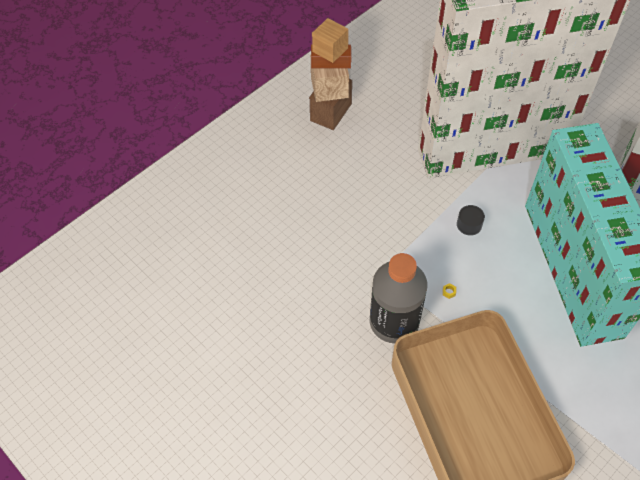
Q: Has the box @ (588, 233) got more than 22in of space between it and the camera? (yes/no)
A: yes
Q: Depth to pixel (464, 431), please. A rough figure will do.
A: 35in
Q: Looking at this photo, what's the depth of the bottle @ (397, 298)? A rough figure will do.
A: 34in
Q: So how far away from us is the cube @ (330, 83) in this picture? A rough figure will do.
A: 42in
